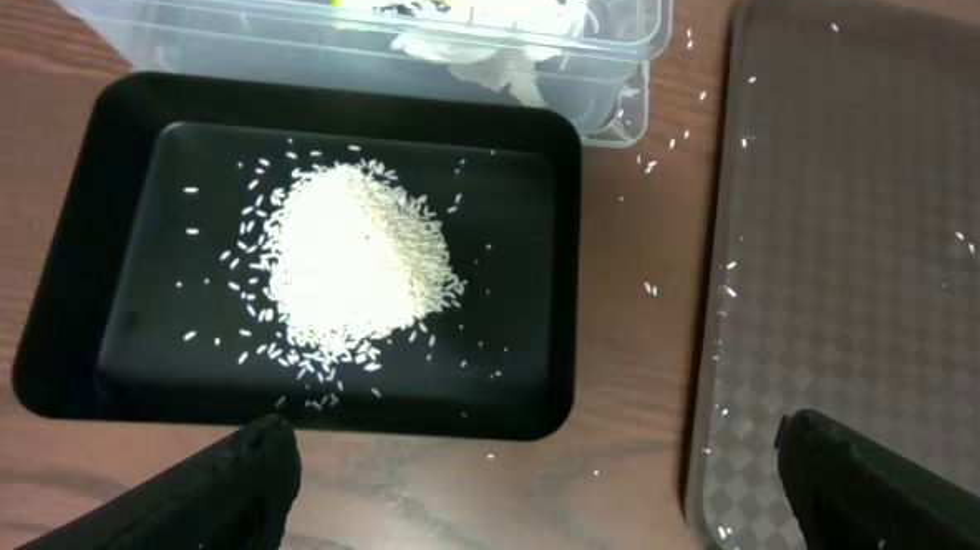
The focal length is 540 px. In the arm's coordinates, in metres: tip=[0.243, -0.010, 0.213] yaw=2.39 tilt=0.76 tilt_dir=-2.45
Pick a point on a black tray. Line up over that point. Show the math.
Black tray: at (186, 130)
Where the gripper would land: (485, 422)
Error right in the image ≈ -0.189 m
Error up in the image ≈ 0.170 m
Image right, in the arm's axes = (cos(yaw), sin(yaw)) = (cos(2.39), sin(2.39)) = (-0.731, 0.683)
Image up, in the arm's axes = (-sin(yaw), cos(yaw)) = (-0.683, -0.731)
Move = error right × image right + error up × image up = -0.189 × (-0.731, 0.683) + 0.170 × (-0.683, -0.731) = (0.022, -0.253) m
Goal = tip + move = (0.243, -0.010) + (0.022, -0.253) = (0.265, -0.263) m
Length of the move = √(0.022² + (-0.253)²) = 0.254 m
Lined up already (within 0.02 m)? 0.254 ≥ 0.02, so no
